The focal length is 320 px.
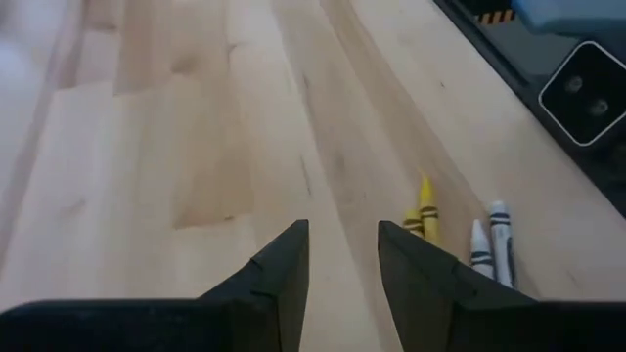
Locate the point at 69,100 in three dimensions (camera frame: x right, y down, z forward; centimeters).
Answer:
(-18.1, -5.8, 23.0)

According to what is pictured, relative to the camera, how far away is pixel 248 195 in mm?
179

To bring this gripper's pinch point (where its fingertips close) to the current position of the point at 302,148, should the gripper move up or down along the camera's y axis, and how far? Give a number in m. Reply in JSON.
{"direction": "up", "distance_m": 0.038}

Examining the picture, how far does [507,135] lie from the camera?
0.631ft

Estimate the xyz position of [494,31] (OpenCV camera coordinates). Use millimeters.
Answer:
(141, -116, 247)

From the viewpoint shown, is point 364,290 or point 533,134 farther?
point 533,134

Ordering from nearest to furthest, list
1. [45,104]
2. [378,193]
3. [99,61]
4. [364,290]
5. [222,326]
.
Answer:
[222,326]
[364,290]
[378,193]
[45,104]
[99,61]

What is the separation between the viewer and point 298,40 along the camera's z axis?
0.256 metres

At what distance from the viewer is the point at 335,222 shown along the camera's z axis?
167 millimetres

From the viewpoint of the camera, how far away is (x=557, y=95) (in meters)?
0.178

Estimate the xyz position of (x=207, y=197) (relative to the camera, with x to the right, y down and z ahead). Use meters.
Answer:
(-0.061, 0.010, 0.180)

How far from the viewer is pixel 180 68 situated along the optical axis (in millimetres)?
243

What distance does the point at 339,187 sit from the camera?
0.179 meters

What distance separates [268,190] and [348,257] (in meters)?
0.059

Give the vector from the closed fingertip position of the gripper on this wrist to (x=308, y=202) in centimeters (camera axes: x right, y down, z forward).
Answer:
(-1.4, -0.6, 6.5)

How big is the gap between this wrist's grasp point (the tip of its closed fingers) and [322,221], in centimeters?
5.9

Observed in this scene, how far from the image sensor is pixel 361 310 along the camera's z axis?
143 mm

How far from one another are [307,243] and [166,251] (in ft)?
0.350

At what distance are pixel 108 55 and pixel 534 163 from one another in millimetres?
320

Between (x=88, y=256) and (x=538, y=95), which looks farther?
(x=538, y=95)

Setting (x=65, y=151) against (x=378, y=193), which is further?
(x=65, y=151)

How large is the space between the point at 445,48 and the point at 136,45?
0.823ft

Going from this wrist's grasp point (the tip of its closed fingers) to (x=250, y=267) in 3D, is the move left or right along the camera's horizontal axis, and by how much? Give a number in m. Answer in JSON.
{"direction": "left", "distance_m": 0.025}

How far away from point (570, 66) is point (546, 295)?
0.121 metres

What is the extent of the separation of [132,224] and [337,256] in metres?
0.113

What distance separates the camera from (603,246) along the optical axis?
153mm

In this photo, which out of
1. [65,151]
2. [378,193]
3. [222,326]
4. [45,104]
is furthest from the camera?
[45,104]
